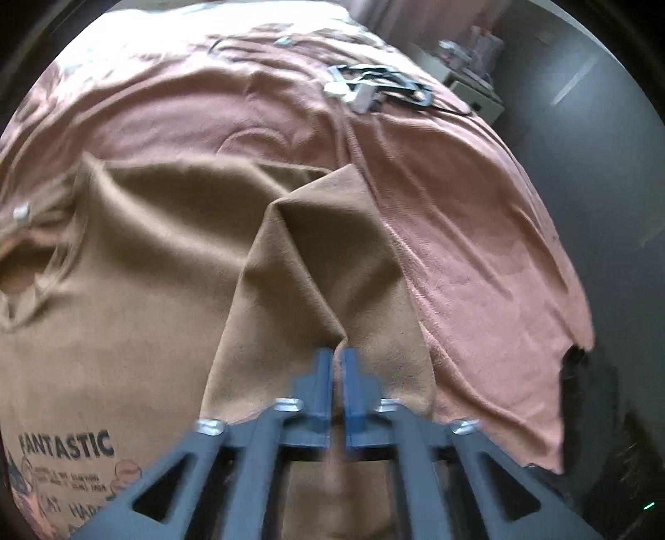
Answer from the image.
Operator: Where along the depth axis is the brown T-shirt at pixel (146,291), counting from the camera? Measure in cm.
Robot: About 11.4 cm
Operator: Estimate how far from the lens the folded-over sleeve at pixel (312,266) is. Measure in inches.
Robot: About 5.3 in
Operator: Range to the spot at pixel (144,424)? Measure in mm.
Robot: About 89 mm
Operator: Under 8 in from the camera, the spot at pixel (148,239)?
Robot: Yes
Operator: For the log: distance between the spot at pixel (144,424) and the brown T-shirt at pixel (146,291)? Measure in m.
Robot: About 0.072 m
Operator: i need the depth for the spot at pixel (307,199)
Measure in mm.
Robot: About 128 mm
